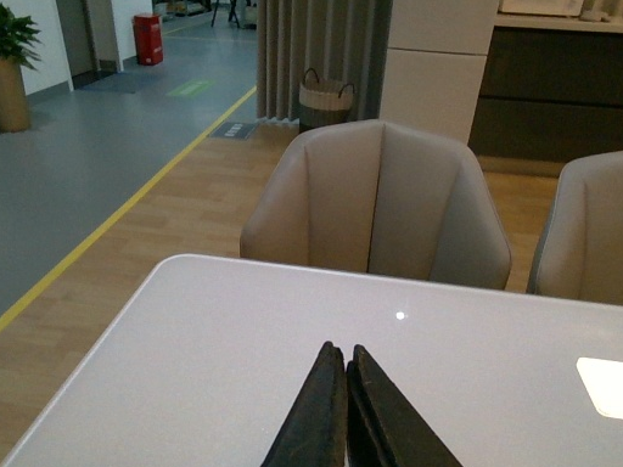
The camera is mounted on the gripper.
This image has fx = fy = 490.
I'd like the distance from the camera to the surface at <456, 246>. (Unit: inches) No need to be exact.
~33 inches
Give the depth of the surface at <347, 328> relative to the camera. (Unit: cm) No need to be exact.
~67 centimeters
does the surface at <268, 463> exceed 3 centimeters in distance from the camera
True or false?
true
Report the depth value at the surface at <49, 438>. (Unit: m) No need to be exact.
~0.49 meters
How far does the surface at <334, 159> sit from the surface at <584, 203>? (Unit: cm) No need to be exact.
~43 centimeters
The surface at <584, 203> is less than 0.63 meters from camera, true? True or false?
false
